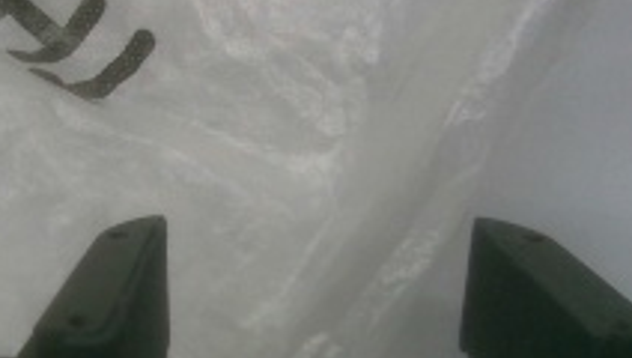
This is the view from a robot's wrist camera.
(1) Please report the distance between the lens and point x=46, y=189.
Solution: Around 128 millimetres
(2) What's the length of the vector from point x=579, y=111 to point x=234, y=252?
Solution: Around 79 millimetres
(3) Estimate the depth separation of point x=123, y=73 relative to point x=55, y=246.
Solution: Around 20 millimetres
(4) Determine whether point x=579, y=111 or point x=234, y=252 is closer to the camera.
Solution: Point x=234, y=252
